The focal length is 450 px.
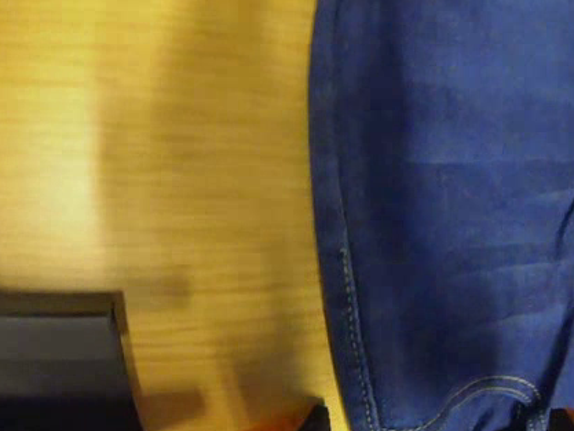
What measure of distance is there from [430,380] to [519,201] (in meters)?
0.08

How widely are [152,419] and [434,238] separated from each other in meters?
0.11

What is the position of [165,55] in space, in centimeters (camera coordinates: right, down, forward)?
(-3.7, -4.9, 11.4)

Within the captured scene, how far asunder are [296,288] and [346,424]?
0.06 meters

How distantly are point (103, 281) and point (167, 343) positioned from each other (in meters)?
0.03

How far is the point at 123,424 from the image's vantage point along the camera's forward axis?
0.344 ft

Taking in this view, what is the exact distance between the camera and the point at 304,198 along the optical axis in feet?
0.43

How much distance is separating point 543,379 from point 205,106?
17.1 cm

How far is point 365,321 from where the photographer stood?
130 mm

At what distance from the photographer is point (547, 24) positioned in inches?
5.74

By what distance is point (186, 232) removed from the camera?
0.395ft

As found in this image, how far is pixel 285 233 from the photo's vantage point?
0.13 meters

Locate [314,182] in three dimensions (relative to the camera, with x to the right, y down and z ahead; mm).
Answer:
(8, -11, 129)

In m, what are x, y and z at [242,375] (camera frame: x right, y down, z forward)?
(-0.016, 0.054, 0.128)

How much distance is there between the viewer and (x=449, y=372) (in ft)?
0.45

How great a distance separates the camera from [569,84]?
0.497ft

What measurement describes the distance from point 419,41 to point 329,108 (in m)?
0.04

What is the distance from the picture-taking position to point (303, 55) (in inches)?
4.95
